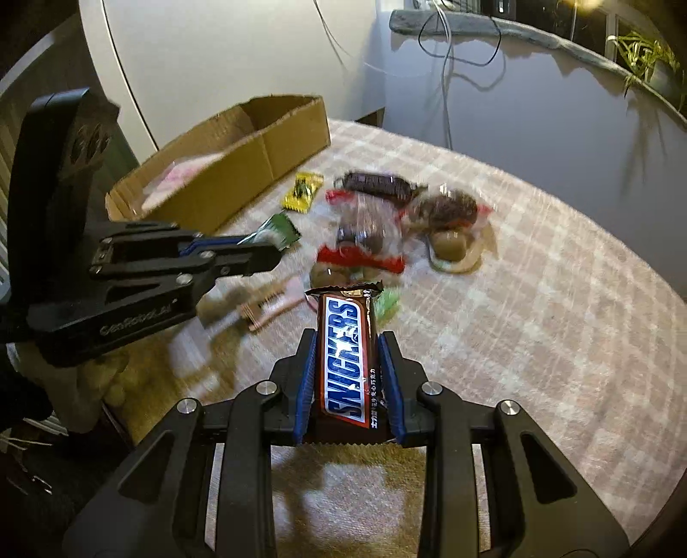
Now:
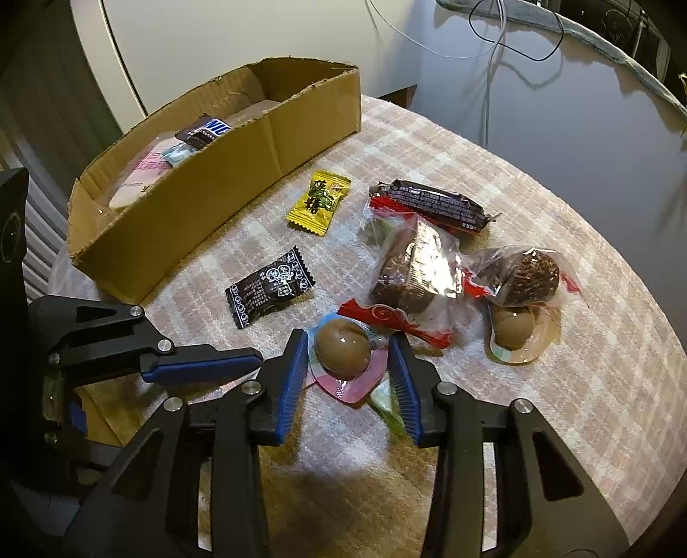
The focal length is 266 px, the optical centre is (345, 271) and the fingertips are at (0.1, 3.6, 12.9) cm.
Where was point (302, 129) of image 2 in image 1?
[285, 145]
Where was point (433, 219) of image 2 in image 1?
[378, 194]
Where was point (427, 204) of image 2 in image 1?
[371, 186]
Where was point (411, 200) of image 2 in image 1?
[360, 184]
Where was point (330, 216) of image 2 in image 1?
[310, 200]
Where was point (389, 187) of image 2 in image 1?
[344, 177]
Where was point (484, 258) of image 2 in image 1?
[415, 205]
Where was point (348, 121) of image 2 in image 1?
[320, 138]
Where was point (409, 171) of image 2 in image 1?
[366, 166]
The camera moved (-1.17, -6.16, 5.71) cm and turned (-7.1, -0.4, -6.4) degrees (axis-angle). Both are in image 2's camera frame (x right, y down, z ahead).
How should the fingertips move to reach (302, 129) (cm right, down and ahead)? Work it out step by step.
In image 1: (285, 145)
Lens distortion: too large to triangulate
Depth ≈ 17.3 cm
Right of the camera ≈ -3.2 cm
Down from the camera ≈ -10.4 cm
Offset = (right, down, depth) - fingertips = (-3.2, -10.4, 17.3) - (0.1, 3.6, 12.9) = (-3.3, -14.0, 4.4) cm
Between the fingers? no
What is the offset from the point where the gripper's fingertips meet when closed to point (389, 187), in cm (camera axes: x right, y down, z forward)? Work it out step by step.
In image 1: (344, 177)
Lens distortion: too large to triangulate
Depth ≈ 14.8 cm
Right of the camera ≈ 2.5 cm
Down from the camera ≈ -4.9 cm
Offset = (right, down, depth) - fingertips = (2.5, -4.9, 14.8) - (0.1, 3.6, 12.9) = (2.4, -8.5, 1.9) cm
Between the fingers? no
